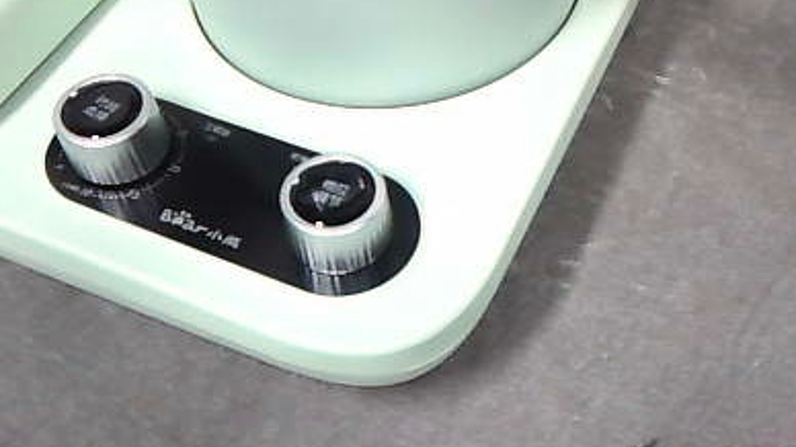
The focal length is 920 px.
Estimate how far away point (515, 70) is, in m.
0.33
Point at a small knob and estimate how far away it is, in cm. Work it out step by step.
Location: (113, 132)
Edge pixels: (87, 80), (136, 180)
Apparent span = √((136 − 87)² + (180 − 80)²) = 111 px
Physical span ≈ 3.7 cm
Depth = focal length × physical span ÷ apparent span = 920 × 3.7 ÷ 111 = 30.7 cm
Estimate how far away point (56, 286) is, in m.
0.36
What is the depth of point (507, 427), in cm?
31.4
